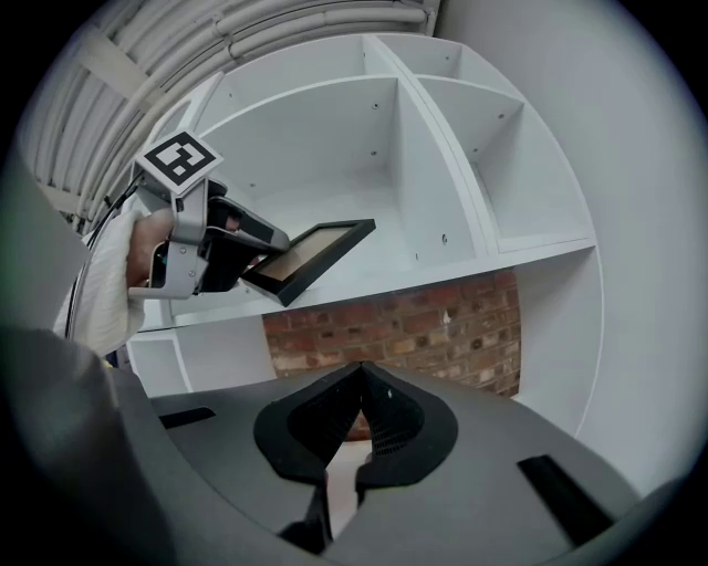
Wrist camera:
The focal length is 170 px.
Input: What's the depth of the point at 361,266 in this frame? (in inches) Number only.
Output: 15.8
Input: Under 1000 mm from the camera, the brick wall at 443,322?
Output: Yes.
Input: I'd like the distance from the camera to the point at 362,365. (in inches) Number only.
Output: 4.0
